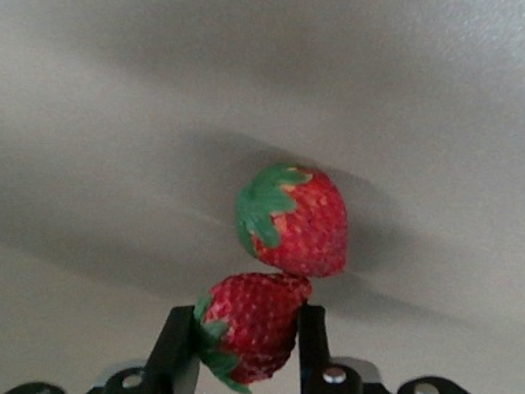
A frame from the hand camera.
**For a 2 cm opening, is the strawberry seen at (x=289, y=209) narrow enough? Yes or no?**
No.

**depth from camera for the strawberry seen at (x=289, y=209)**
14.8 cm.

